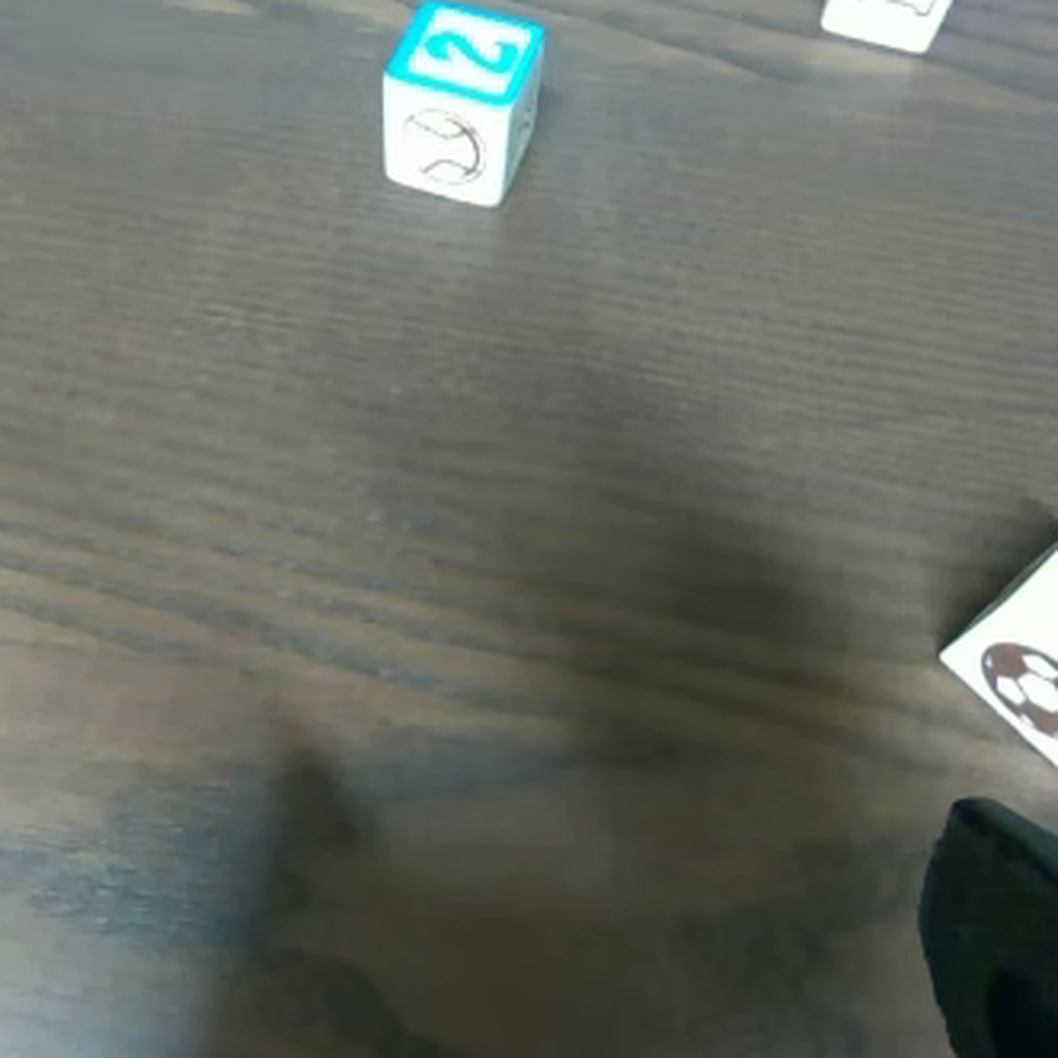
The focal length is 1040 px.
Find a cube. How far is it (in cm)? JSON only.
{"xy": [468, 62], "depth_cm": 22.5}
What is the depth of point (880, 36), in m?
0.277
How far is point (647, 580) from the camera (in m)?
0.201
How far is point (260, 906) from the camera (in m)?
0.170
